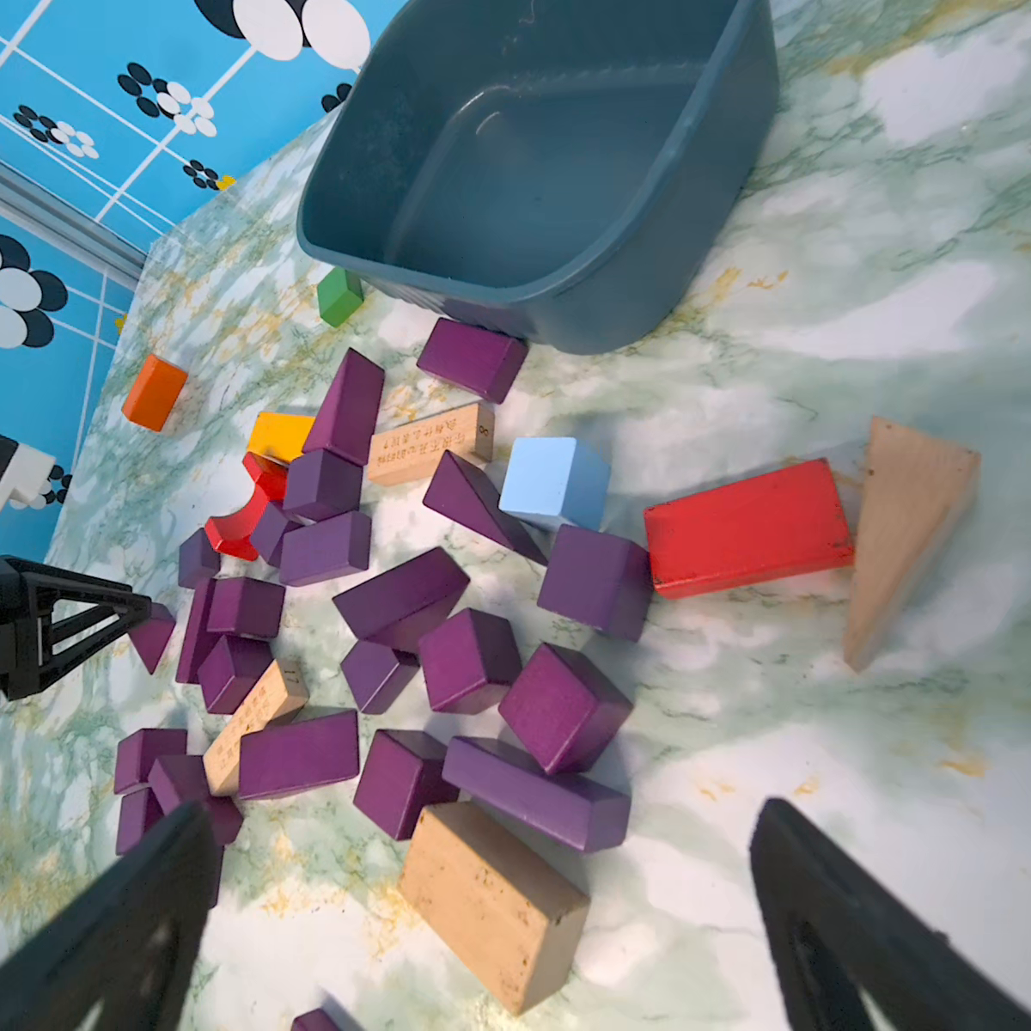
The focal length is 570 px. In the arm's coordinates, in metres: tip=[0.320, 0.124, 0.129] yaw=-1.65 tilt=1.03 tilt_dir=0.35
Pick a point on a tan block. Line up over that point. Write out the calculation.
Tan block: pixel (495, 899)
Where the gripper would land: (687, 811)
Gap right in the picture ≈ -0.056 m
Gap up in the picture ≈ -0.026 m
Picture right, in the arm's axes = (cos(yaw), sin(yaw)) = (cos(-1.65), sin(-1.65)) = (-0.079, -0.997)
Picture up, in the arm's axes = (-sin(yaw), cos(yaw)) = (0.997, -0.079)
Move = gap right * picture right + gap up * picture up = -0.056 * (-0.079, -0.997) + (-0.026) * (0.997, -0.079) = (-0.021, 0.058) m
Target = tip + move = (0.320, 0.124) + (-0.021, 0.058) = (0.299, 0.182) m
Length of the move = sqrt((-0.021)^2 + 0.058^2) = 0.062 m
Lined up to begin with (within 0.02 m)? 0.062 >= 0.02, so no
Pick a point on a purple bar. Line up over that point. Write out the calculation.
Purple bar: pixel (569, 807)
Where the gripper would land: (687, 811)
Gap right in the picture ≈ -0.027 m
Gap up in the picture ≈ 0.001 m
Picture right, in the arm's axes = (cos(yaw), sin(yaw)) = (cos(-1.65), sin(-1.65)) = (-0.079, -0.997)
Picture up, in the arm's axes = (-sin(yaw), cos(yaw)) = (0.997, -0.079)
Move = gap right * picture right + gap up * picture up = -0.027 * (-0.079, -0.997) + 0.001 * (0.997, -0.079) = (0.003, 0.027) m
Target = tip + move = (0.320, 0.124) + (0.003, 0.027) = (0.323, 0.151) m
Length of the move = sqrt(0.003^2 + 0.027^2) = 0.027 m
Lined up to begin with (within 0.02 m)? 0.027 >= 0.02, so no
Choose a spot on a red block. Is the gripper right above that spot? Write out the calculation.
Red block: pixel (764, 527)
Where the gripper would land: (687, 811)
Gap right in the picture ≈ 0.040 m
Gap up in the picture ≈ 0.077 m
Picture right, in the arm's axes = (cos(yaw), sin(yaw)) = (cos(-1.65), sin(-1.65)) = (-0.079, -0.997)
Picture up, in the arm's axes = (-sin(yaw), cos(yaw)) = (0.997, -0.079)
Move = gap right * picture right + gap up * picture up = 0.040 * (-0.079, -0.997) + 0.077 * (0.997, -0.079) = (0.074, -0.046) m
Target = tip + move = (0.320, 0.124) + (0.074, -0.046) = (0.394, 0.078) m
Length of the move = sqrt(0.074^2 + (-0.046)^2) = 0.087 m
Lined up (within 0.02 m)? 0.087 >= 0.02, so no
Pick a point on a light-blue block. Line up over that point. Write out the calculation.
Light-blue block: pixel (558, 474)
Where the gripper would land: (687, 811)
Gap right in the picture ≈ -0.024 m
Gap up in the picture ≈ 0.107 m
Picture right, in the arm's axes = (cos(yaw), sin(yaw)) = (cos(-1.65), sin(-1.65)) = (-0.079, -0.997)
Picture up, in the arm's axes = (-sin(yaw), cos(yaw)) = (0.997, -0.079)
Move = gap right * picture right + gap up * picture up = -0.024 * (-0.079, -0.997) + 0.107 * (0.997, -0.079) = (0.109, 0.015) m
Target = tip + move = (0.320, 0.124) + (0.109, 0.015) = (0.429, 0.139) m
Length of the move = sqrt(0.109^2 + 0.015^2) = 0.110 m
Lined up to begin with (within 0.02 m)? 0.110 >= 0.02, so no
